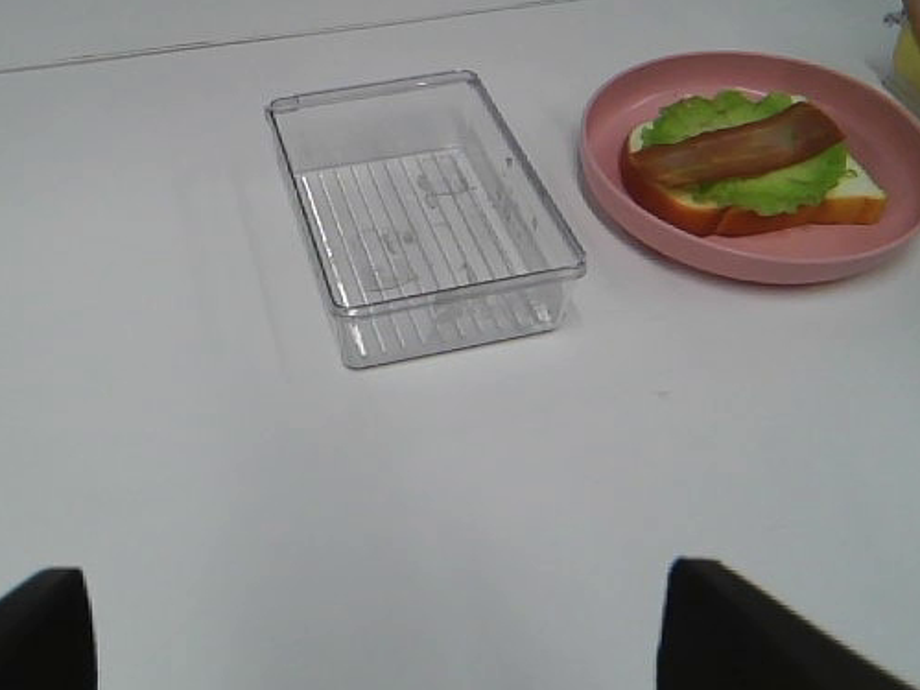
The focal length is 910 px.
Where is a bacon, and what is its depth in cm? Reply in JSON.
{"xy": [780, 141], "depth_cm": 54.4}
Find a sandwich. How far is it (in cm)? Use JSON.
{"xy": [732, 165], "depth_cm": 53.4}
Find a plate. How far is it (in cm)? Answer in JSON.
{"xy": [891, 146], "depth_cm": 56.8}
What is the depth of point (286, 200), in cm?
56.6
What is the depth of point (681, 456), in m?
0.44
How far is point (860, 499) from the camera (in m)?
0.42
